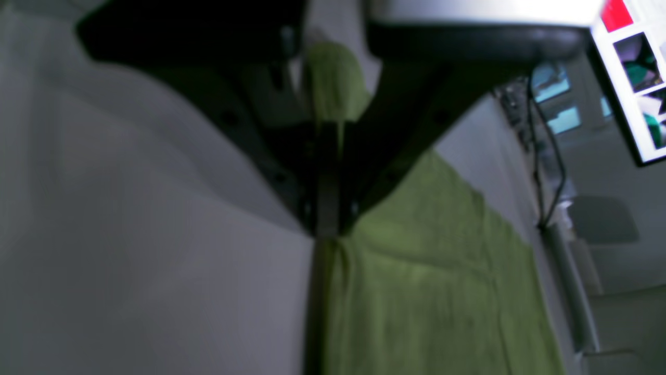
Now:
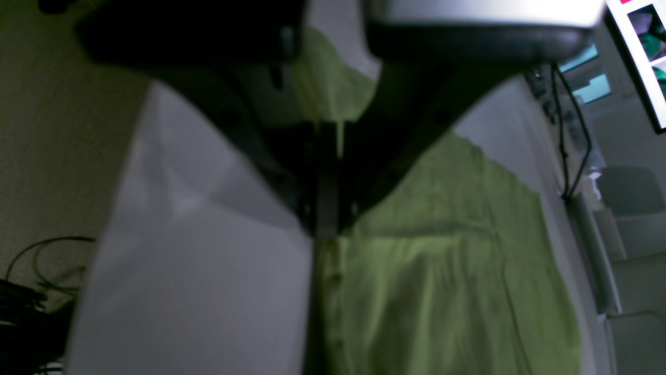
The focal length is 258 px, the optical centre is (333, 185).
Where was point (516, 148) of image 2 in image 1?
[493, 176]
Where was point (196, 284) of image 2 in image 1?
out of view
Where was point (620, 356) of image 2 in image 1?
out of view
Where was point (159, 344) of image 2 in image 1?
out of view
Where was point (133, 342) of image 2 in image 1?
out of view
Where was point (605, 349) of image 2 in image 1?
out of view
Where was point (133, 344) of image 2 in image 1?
out of view
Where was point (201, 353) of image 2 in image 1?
out of view
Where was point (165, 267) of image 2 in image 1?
out of view
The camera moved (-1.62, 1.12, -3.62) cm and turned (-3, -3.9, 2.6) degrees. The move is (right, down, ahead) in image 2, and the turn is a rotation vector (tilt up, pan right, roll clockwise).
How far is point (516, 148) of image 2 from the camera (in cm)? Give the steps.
In image 1: (493, 176)
Lens distortion: too large to triangulate
Depth ≈ 42.1 cm
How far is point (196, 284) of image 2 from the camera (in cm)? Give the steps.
In image 1: out of view, so can't triangulate
Depth ≈ 8.3 cm
